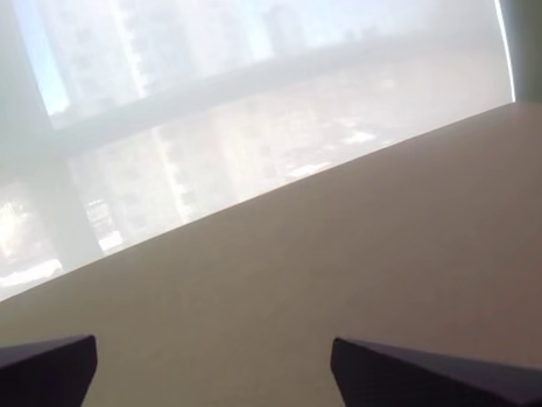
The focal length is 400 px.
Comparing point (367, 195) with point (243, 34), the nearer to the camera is point (367, 195).
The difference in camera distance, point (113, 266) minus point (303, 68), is -417 millimetres.
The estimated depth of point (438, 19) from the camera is 945 millimetres.
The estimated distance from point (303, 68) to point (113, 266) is 600 millimetres.
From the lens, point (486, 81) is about 1072 millimetres away.
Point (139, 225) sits 760 millimetres from the camera.
